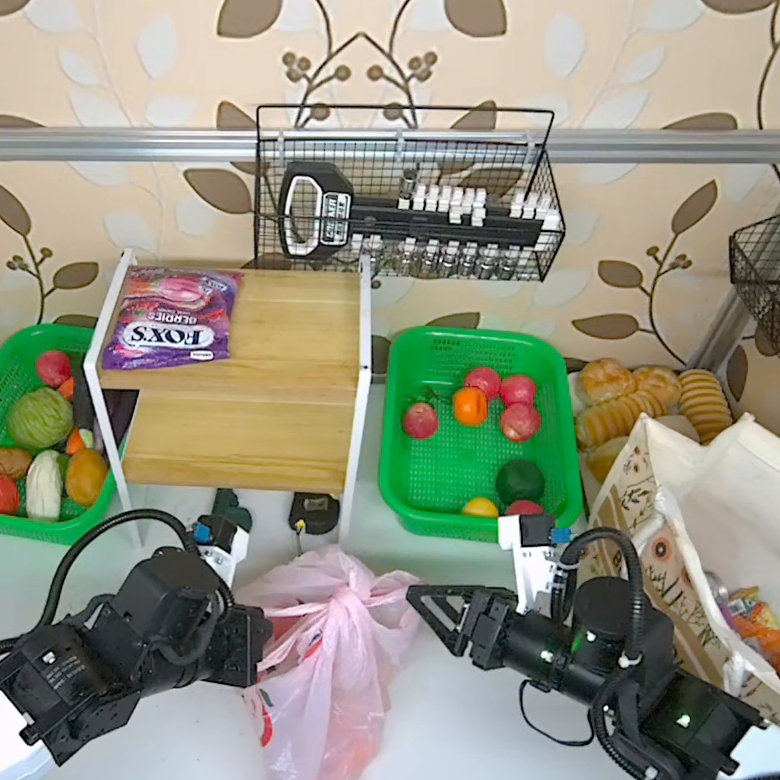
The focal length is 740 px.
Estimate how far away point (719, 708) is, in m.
0.561
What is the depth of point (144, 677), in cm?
55.7
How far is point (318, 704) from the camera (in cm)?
69.4
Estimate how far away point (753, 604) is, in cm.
84.4
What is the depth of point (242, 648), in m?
0.633
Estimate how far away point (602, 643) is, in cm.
55.3
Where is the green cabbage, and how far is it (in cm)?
(40, 417), 105.8 cm
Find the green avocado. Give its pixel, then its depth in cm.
(515, 481), 102.8 cm
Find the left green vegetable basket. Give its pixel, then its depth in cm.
(26, 456), 106.7 cm
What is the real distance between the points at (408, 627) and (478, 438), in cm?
47.5
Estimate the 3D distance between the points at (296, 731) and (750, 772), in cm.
37.6
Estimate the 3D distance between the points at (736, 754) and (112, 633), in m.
0.462
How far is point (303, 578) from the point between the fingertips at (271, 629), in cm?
6.9
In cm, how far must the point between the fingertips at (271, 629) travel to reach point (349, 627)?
8.7
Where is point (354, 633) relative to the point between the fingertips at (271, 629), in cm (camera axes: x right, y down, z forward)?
8.0, -0.5, -3.8
